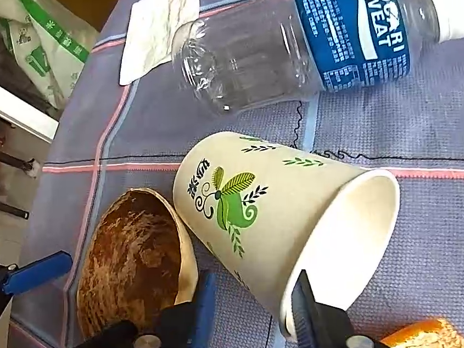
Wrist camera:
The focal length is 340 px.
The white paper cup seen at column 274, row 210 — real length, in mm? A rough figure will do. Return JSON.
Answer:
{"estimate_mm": 98}
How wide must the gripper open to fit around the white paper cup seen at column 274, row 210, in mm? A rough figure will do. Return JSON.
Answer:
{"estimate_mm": 60}
